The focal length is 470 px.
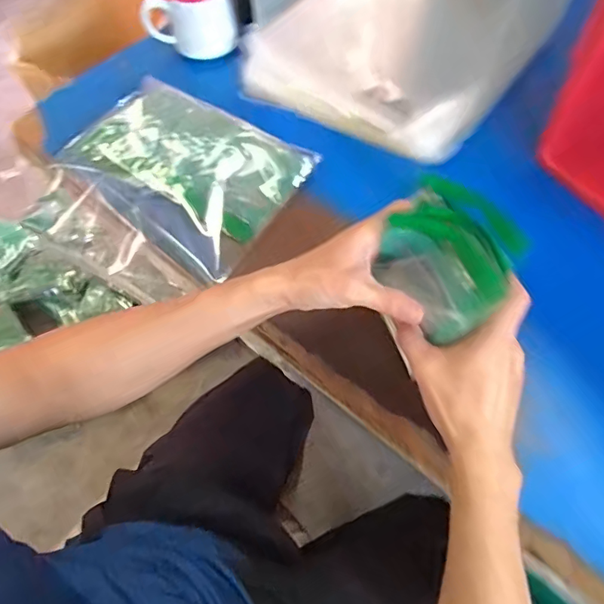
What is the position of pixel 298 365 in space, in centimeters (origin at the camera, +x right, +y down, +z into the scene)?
(-0.4, 6.7, 49.8)

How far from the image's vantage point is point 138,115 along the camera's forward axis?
0.635m

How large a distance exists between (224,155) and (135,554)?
44.6 cm

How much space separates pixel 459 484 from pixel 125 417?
106.8 centimetres

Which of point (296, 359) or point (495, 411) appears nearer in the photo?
point (495, 411)

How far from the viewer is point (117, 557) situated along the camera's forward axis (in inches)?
15.59

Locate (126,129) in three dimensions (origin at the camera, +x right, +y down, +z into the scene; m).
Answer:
(-0.234, -0.230, 0.632)

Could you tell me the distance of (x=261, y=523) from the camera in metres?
0.570

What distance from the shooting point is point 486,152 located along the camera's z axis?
25.25 inches

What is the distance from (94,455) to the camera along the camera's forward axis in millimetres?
1191

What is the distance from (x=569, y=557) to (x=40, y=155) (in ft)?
2.476

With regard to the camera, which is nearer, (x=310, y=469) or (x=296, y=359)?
(x=296, y=359)

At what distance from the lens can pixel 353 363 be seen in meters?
0.543

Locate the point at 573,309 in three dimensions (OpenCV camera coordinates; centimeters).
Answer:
(39.3, 1.0, 68.9)

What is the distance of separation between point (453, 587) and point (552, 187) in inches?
21.31

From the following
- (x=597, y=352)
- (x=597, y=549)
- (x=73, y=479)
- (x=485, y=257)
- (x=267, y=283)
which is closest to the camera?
(x=485, y=257)

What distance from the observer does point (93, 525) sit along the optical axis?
54.7cm

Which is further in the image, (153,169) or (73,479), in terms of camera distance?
(73,479)

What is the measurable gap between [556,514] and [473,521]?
0.371 meters

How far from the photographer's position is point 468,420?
1.165 ft

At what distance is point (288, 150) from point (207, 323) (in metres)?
0.286

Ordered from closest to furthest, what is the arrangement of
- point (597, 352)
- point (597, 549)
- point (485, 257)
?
point (485, 257) < point (597, 549) < point (597, 352)

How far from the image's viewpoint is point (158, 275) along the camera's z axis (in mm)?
626
